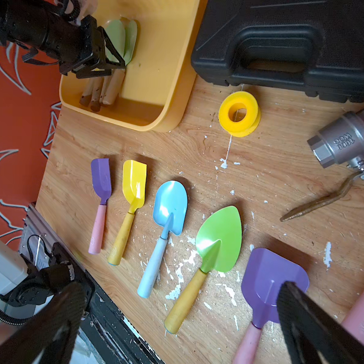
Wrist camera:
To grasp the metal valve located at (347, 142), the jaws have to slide right.
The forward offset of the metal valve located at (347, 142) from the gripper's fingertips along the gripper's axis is 0.149 m.
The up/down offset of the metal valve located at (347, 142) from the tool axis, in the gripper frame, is 0.022 m up.
